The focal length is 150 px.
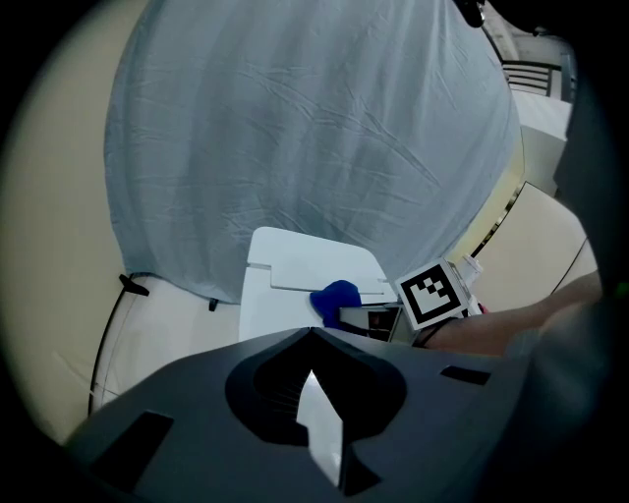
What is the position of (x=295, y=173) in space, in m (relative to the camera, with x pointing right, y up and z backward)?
(-0.056, 0.213, -0.395)

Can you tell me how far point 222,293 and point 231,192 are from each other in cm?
42.9

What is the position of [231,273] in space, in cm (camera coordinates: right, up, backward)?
(-32.3, -10.0, -52.6)

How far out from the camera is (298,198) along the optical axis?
1.423ft

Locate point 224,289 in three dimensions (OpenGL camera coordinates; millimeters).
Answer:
(-380, -175, -557)

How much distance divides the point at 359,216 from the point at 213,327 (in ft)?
2.290

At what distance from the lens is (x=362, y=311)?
0.212m

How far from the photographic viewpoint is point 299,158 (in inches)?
14.79

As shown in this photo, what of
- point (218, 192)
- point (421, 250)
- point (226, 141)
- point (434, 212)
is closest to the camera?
point (226, 141)

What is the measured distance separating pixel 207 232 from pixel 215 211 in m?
0.082

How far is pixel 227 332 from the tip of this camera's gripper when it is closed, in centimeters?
59.3

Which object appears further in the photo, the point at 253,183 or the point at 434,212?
the point at 434,212

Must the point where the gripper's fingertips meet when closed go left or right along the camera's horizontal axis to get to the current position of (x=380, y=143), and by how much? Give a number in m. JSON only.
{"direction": "right", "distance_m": 0.195}

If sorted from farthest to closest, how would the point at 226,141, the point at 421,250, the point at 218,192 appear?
the point at 421,250, the point at 218,192, the point at 226,141

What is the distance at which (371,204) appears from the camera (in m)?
0.483

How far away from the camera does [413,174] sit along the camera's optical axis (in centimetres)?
44.8

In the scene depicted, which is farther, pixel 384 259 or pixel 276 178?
pixel 384 259

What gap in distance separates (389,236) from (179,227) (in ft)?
2.585

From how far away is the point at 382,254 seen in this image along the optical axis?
616 mm

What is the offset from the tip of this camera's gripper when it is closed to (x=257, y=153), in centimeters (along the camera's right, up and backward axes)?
(-16.5, 31.0, -23.9)

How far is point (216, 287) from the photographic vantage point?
1.786ft

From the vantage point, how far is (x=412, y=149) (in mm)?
398

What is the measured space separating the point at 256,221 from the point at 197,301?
0.450 meters

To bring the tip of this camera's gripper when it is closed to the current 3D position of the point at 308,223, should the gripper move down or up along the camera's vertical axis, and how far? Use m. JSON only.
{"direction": "up", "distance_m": 0.133}

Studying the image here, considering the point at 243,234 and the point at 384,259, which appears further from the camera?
the point at 384,259

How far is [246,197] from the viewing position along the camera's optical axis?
0.403 metres

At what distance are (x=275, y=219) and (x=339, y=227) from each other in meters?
0.216
